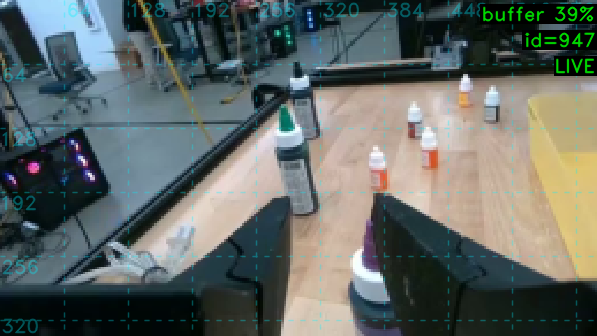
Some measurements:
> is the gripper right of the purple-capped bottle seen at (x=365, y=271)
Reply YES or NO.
NO.
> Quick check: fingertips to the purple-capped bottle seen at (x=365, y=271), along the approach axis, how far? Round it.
The fingertips would draw even with the purple-capped bottle seen at (x=365, y=271) after a forward move of 8 cm.
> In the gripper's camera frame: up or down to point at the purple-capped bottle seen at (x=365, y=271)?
For the fingers to point right at the purple-capped bottle seen at (x=365, y=271), the wrist-cam view says move down.
